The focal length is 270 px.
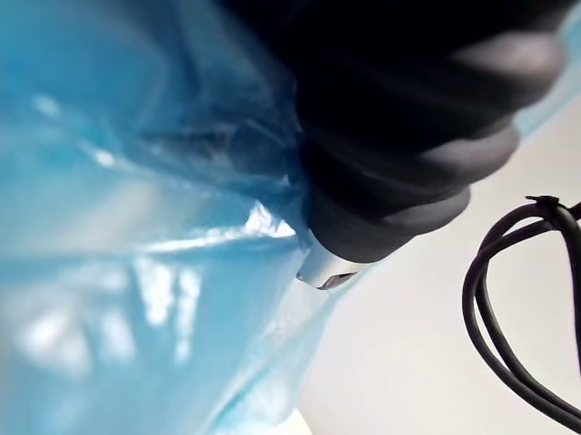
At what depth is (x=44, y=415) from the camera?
0.126 m

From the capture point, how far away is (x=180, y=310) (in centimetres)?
11.0

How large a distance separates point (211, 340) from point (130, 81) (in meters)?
0.114

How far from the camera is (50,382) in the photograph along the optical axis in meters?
0.083

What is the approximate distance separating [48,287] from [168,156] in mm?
52

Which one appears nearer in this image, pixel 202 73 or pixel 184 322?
pixel 202 73

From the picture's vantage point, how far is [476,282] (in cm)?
16.1

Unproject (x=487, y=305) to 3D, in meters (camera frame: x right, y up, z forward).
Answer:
(0.121, -0.051, 0.176)

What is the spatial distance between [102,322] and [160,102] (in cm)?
7.4

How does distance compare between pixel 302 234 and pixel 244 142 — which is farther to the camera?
pixel 302 234

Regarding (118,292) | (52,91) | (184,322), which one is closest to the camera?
(52,91)

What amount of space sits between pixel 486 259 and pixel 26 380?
203 millimetres

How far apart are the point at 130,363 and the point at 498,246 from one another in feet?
0.613

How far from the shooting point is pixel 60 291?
3.23 inches

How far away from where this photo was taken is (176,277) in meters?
0.105

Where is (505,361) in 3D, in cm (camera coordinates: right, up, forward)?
(13.9, -9.1, 18.5)

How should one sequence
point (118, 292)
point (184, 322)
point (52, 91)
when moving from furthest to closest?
point (184, 322) → point (118, 292) → point (52, 91)

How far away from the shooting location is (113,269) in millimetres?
91

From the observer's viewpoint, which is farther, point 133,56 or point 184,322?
point 184,322

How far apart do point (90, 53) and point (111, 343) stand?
0.090 metres

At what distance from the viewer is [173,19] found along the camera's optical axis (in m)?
0.067

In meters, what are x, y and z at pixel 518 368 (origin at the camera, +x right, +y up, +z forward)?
(0.145, -0.094, 0.180)

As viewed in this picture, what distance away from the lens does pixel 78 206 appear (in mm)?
81
